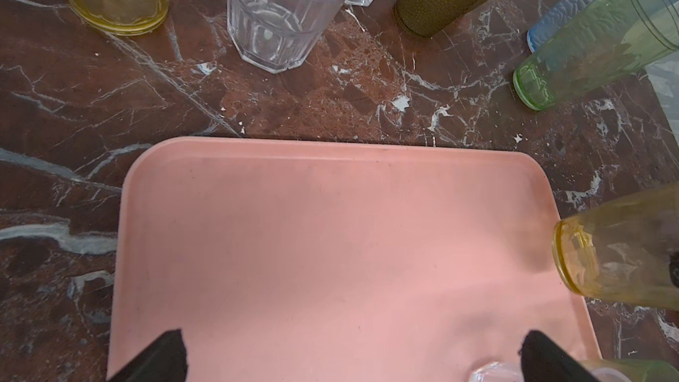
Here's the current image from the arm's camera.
> In a horizontally flipped print of this photo, which half, right or left, should you tell a friend to check for the tall green translucent tumbler at <626, 30>?
A: left
B: right
A
> If the robot shifts sideways to the camera's right, does it go away from or toward the tall green translucent tumbler at <626, 30>?
A: toward
B: away from
A
